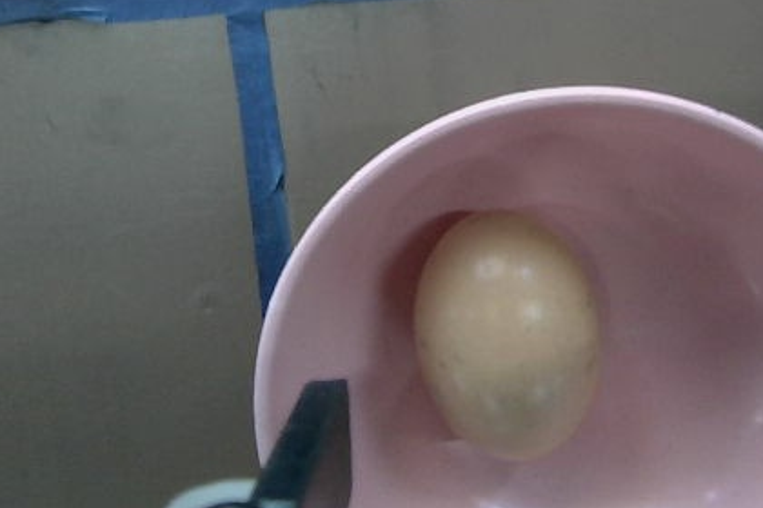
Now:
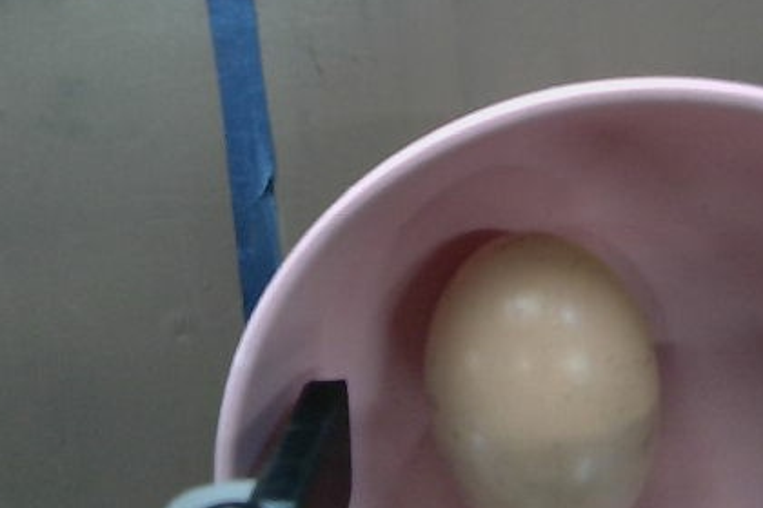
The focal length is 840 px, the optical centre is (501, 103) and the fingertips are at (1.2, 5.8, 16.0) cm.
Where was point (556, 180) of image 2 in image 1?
[513, 169]
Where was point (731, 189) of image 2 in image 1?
[647, 175]
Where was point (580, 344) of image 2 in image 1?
[536, 293]
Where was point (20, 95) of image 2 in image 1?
[70, 111]
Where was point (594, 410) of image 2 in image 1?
[549, 339]
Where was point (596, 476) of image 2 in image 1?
[547, 394]
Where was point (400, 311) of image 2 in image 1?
[392, 276]
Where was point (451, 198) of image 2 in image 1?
[430, 186]
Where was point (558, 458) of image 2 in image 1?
[523, 375]
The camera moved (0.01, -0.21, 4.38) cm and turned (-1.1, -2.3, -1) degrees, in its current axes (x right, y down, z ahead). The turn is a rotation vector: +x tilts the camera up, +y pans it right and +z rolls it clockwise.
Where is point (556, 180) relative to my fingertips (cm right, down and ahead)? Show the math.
Same point in image 1: (513, 169)
Lens distortion: small
With the camera's turn undone = (513, 169) rotated by (1.1, 2.3, 1) degrees = (546, 153)
Parallax in y = 153 - 180 = -27 px
Pixels from centre = 153 - 103 = 50 px
Depth = (focal length * move down - pixels from centre * move ahead) / parallax = (840 * (-0.21) - 50 * 4.38) / (-27) = (-176.4 - 219) / (-27) = -395.4 / (-27) = 14.6 cm
Right of the camera = (x - centre x) * depth / focal length = (556 - 501) * 14.6 / 840 = 1.0 cm
Down from the camera = (y - centre y) * depth / focal length = (180 - 103) * 14.6 / 840 = 1.3 cm
From the fingertips = (right, down, depth) - fingertips = (1.0, 1.3, 14.6) - (1.2, 5.8, 16.0) = (-0.2, -4.5, -1.4) cm
Between the fingers? no
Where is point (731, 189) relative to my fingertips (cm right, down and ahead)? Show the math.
Same point in image 1: (647, 175)
Lens distortion: small
With the camera's turn undone = (647, 175) rotated by (1.1, 2.3, 1) degrees = (681, 162)
Parallax in x = 681 - 731 = -50 px
Pixels from centre = 681 - 501 = 180 px
Depth = (focal length * move right - pixels from centre * move ahead) / parallax = (840 * 0.01 - 180 * 4.38) / (-50) = (8.4 - 788.4) / (-50) = -780 / (-50) = 15.6 cm
Right of the camera = (x - centre x) * depth / focal length = (731 - 501) * 15.6 / 840 = 4.3 cm
Down from the camera = (y - centre y) * depth / focal length = (189 - 103) * 15.6 / 840 = 1.6 cm
From the fingertips = (right, down, depth) - fingertips = (4.3, 1.6, 15.6) - (1.2, 5.8, 16.0) = (3.1, -4.2, -0.4) cm
Between the fingers? no
